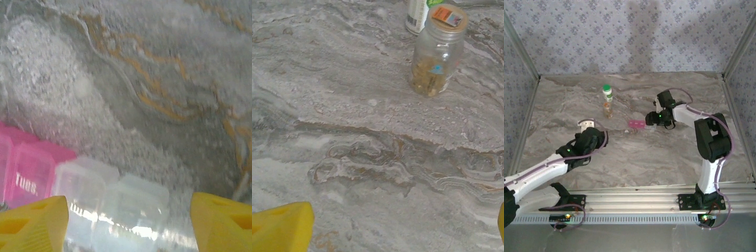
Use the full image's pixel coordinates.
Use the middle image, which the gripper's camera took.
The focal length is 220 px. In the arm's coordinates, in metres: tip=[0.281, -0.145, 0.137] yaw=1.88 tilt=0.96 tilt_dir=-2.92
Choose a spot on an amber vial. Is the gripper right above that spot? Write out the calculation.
Amber vial: at (438, 55)
Where the gripper would land: (389, 234)
Gap right in the image ≈ 0.039 m
Gap up in the image ≈ 0.157 m
Image right, in the arm's axes = (cos(yaw), sin(yaw)) = (cos(1.88), sin(1.88)) = (-0.304, 0.953)
Image up, in the arm's axes = (-sin(yaw), cos(yaw)) = (-0.953, -0.304)
Move = gap right · image right + gap up · image up = 0.039 · (-0.304, 0.953) + 0.157 · (-0.953, -0.304) = (-0.161, -0.011) m
New position = tip + move = (0.281, -0.145) + (-0.161, -0.011) = (0.120, -0.156) m
Length of the move = √((-0.161)² + (-0.011)²) = 0.161 m
Lined up (within 0.02 m)? 0.161 ≥ 0.02, so no
